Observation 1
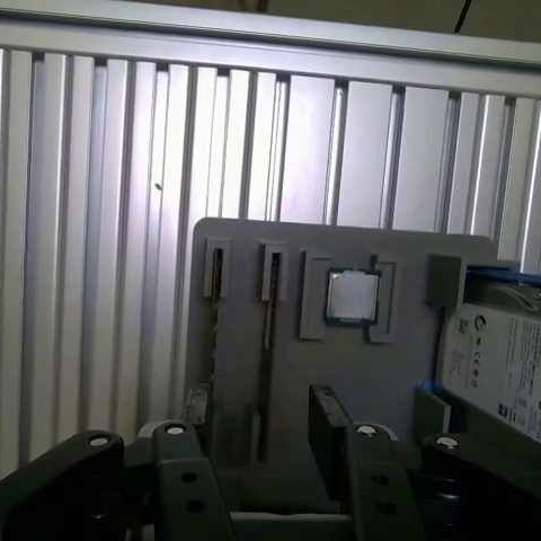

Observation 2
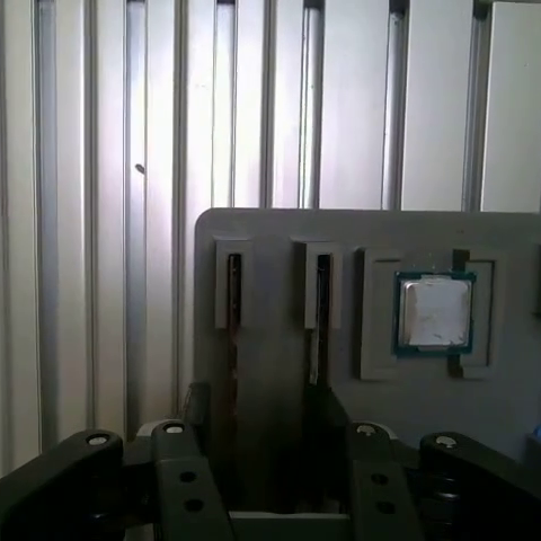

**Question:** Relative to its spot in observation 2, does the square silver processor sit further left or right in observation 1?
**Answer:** Left.

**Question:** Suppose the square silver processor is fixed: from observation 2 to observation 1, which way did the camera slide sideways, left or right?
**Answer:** Right.

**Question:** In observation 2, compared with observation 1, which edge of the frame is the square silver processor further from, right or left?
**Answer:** Left.

